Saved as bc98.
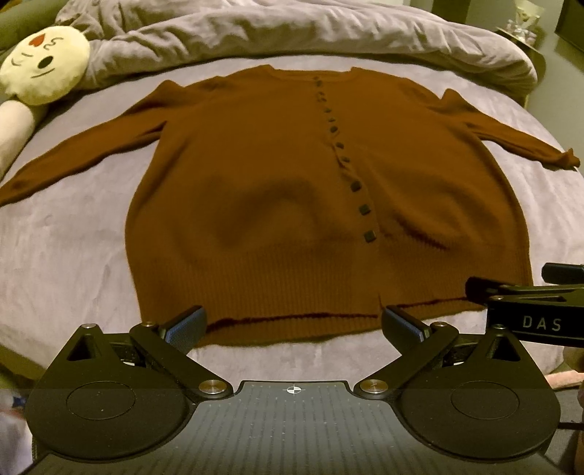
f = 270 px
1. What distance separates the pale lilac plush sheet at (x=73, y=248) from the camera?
9.5 inches
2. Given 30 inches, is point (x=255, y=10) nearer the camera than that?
Yes
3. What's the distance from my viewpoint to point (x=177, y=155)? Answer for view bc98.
12.0 inches
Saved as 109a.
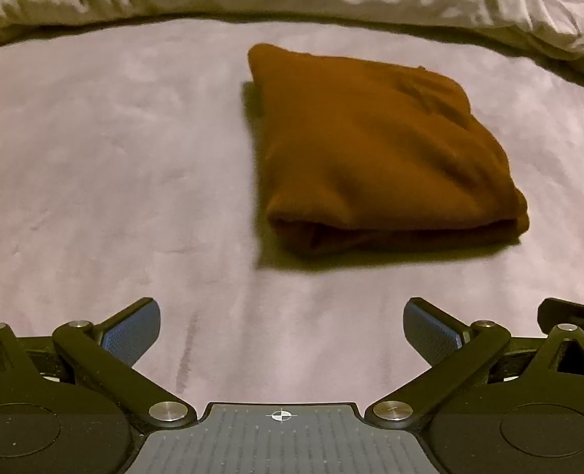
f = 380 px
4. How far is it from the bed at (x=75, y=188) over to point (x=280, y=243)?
7.4 inches
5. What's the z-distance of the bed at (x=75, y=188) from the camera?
11.5 inches
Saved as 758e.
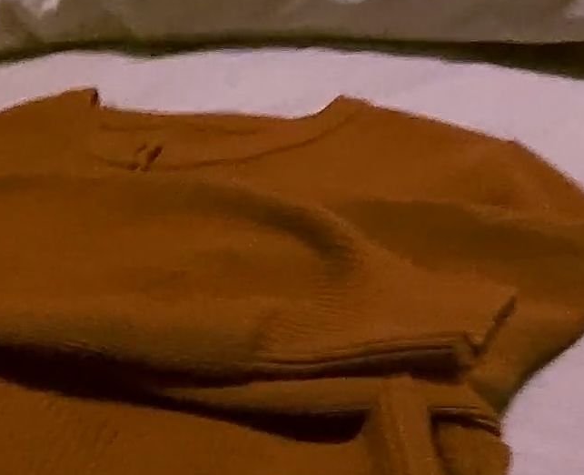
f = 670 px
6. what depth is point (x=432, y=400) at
7.3 inches
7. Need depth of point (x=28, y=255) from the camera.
11.9 inches
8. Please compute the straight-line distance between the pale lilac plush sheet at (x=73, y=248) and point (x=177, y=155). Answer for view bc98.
6.8 inches
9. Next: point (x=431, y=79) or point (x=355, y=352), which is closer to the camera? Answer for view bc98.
Point (x=355, y=352)
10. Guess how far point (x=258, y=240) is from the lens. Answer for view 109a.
11.1 inches
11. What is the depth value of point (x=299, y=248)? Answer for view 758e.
10.4 inches
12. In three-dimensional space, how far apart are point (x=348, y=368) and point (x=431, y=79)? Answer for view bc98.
26.1 inches
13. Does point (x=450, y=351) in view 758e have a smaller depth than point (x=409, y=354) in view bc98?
No
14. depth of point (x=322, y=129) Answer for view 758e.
14.8 inches
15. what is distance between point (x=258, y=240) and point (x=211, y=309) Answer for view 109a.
2.5 inches
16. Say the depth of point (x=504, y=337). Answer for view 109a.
3.4 inches
